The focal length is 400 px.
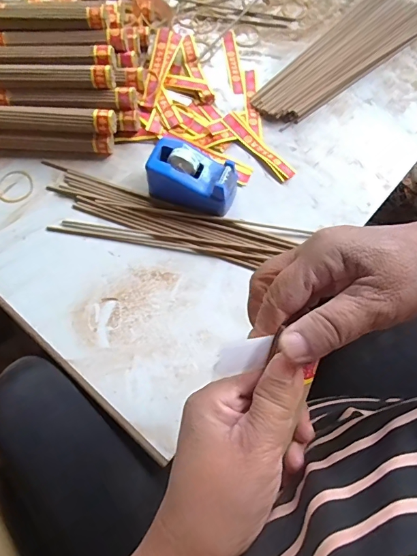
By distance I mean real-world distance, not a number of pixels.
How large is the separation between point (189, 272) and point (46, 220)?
18.1 centimetres

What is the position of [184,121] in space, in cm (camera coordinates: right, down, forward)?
(-3.1, -20.2, 51.7)

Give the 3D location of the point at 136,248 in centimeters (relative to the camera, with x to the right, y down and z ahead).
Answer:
(-8.3, -3.4, 46.2)

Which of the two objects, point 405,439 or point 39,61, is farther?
point 39,61

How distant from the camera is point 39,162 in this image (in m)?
0.502

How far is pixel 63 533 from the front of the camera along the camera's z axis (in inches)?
14.77

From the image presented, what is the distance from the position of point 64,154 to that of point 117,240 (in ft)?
0.462

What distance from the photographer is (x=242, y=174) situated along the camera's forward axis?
49.7 centimetres

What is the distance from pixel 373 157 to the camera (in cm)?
50.7

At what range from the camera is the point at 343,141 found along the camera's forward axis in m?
0.521

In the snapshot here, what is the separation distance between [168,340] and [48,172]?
0.863 feet

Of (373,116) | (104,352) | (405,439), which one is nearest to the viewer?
(405,439)

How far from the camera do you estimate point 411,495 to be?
0.185 m

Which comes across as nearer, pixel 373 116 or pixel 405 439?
pixel 405 439

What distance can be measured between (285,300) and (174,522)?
0.391ft

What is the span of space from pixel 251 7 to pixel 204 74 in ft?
0.491

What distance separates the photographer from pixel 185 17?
0.599 meters

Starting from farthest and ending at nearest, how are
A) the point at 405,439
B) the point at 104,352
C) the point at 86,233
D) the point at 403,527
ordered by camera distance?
the point at 86,233 → the point at 104,352 → the point at 405,439 → the point at 403,527

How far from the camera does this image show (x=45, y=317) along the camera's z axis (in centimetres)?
42.8

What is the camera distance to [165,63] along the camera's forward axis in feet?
1.772

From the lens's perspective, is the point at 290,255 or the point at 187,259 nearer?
the point at 290,255

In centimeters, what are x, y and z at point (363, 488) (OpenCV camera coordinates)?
(7.4, 10.0, 19.1)

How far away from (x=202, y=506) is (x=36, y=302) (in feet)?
1.057
